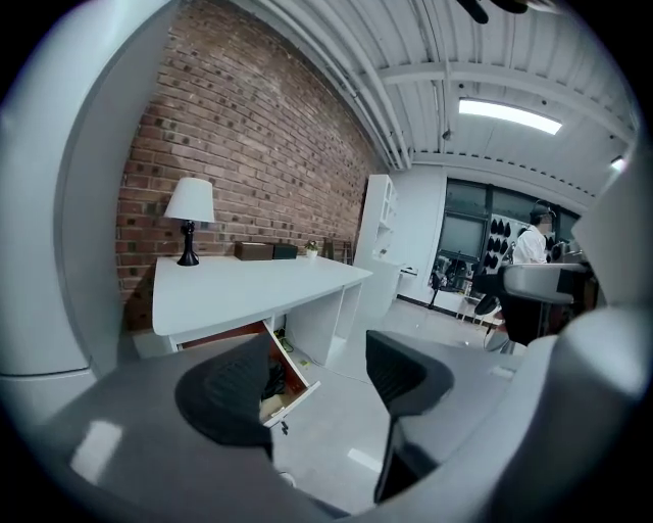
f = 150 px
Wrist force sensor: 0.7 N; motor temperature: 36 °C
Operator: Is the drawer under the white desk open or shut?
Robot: The drawer is open.
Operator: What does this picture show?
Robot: A fisheye view of a room with a brick wall, a white desk with a lamp on it and a drawer pulled out, and a person in the background on the right.
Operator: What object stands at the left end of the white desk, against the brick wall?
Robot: A table lamp
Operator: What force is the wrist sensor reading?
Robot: 0.7 N
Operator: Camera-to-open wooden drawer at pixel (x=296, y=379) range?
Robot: I'd say 408 mm.
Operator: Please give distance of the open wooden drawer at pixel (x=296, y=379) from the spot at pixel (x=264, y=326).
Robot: It comes to 209 mm.
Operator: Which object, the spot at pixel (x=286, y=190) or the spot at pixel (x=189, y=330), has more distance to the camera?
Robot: It's the spot at pixel (x=286, y=190).
